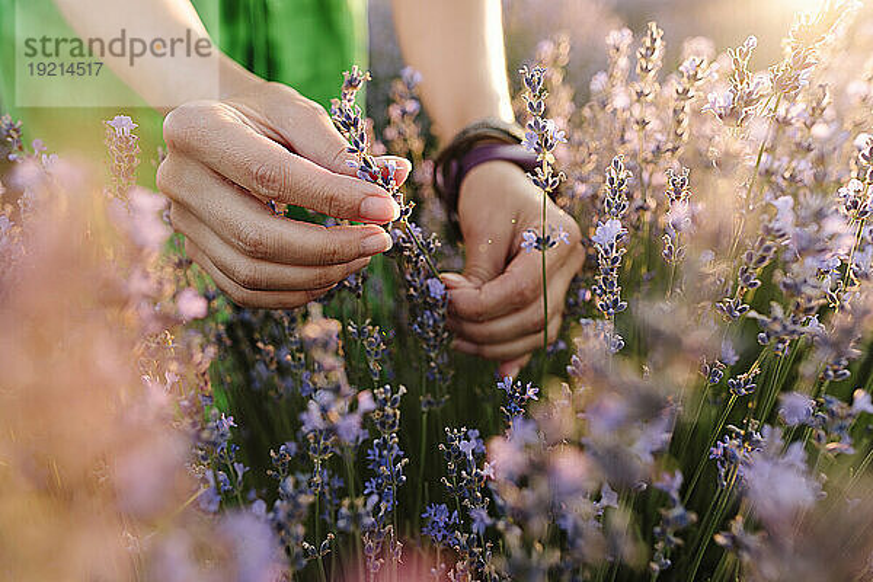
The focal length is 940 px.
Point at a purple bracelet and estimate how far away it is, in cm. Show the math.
Location: (477, 159)
Opposite edges: (438, 185), (524, 147)
Apparent size = sqrt((524 - 438)^2 + (185 - 147)^2) = 94 px
Real size: about 6.2 cm
Depth = focal length * real size / apparent size = 940 * 6.2 / 94 = 62.0 cm
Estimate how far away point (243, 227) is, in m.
0.485
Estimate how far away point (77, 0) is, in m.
0.577
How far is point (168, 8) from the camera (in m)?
0.564
